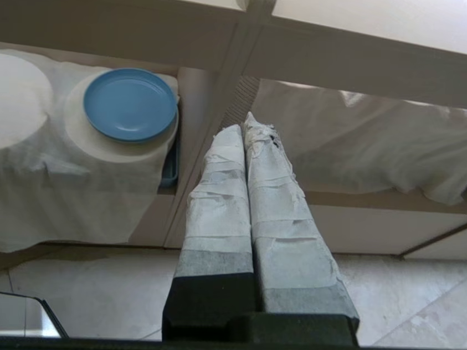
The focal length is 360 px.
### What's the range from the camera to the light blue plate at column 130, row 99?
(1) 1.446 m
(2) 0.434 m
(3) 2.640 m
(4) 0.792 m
(4) 0.792 m

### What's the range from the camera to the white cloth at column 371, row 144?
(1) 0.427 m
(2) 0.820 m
(2) 0.820 m

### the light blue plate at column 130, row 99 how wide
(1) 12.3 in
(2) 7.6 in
(2) 7.6 in

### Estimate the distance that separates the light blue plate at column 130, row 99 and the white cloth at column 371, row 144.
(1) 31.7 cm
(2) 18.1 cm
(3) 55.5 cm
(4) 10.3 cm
(3) 55.5 cm

